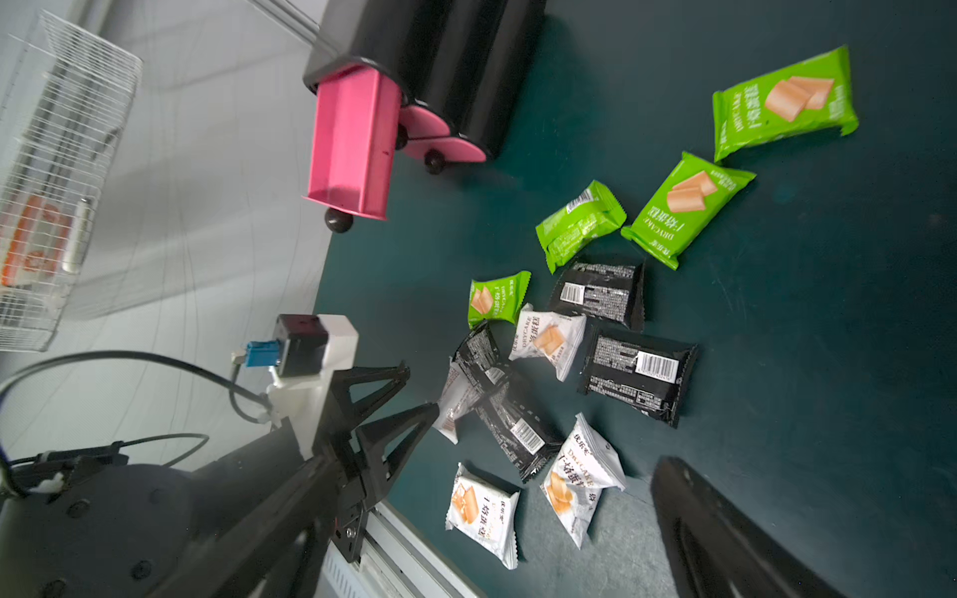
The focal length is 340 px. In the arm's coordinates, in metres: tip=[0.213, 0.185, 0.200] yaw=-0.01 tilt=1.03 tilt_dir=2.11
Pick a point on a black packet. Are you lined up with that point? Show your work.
Black packet: pixel (636, 368)
Spot straight below the gripper: (672, 452)
Gap right in the image: about -0.013 m
Gap up in the image: about 0.055 m
Image right, in the arm's axes = (cos(yaw), sin(yaw)) = (cos(-0.01), sin(-0.01)) = (1.000, -0.010)
Image up, in the arm's axes = (-sin(yaw), cos(yaw)) = (0.010, 1.000)
Move = gap right * image right + gap up * image up = -0.013 * (1.000, -0.010) + 0.055 * (0.010, 1.000) = (-0.012, 0.055) m
Goal = tip + move = (0.213, 0.185) + (-0.012, 0.055) = (0.201, 0.240) m
Length of the move = sqrt((-0.012)^2 + 0.055^2) = 0.056 m
Lined up (within 0.02 m)? 0.056 >= 0.02, so no
